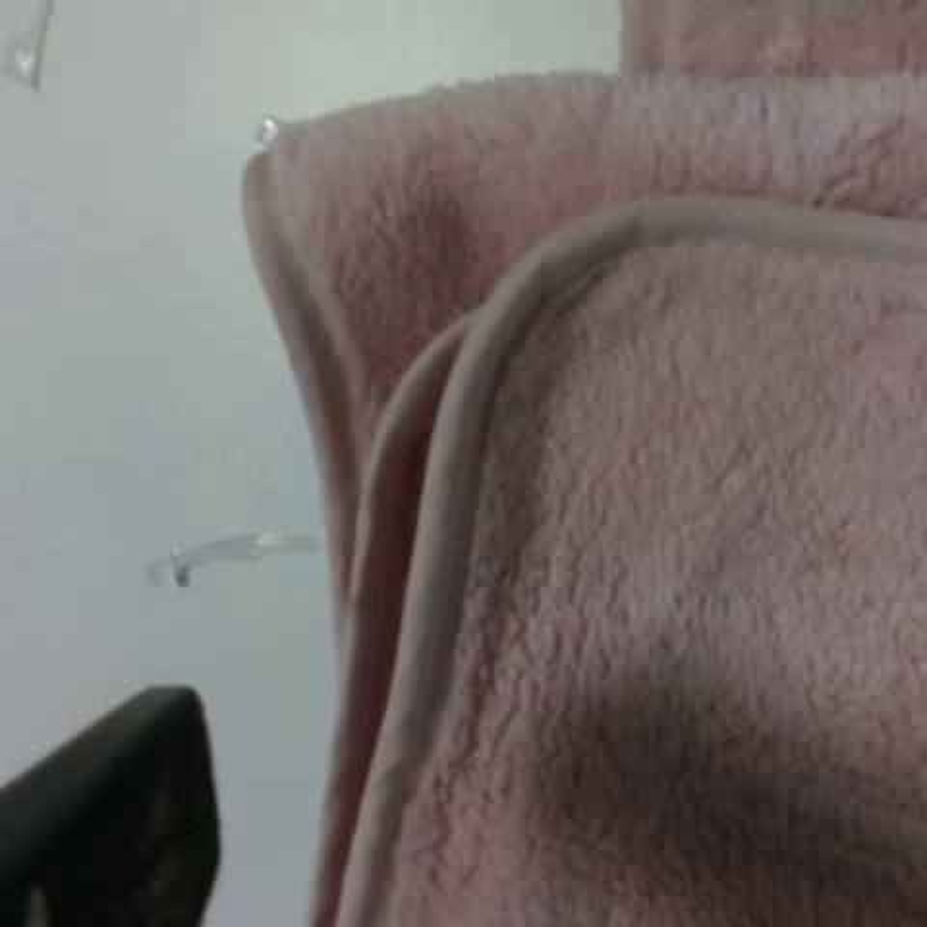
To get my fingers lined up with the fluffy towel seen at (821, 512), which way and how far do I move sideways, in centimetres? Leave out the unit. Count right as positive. 2.5
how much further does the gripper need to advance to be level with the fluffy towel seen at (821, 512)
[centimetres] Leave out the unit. 5.2
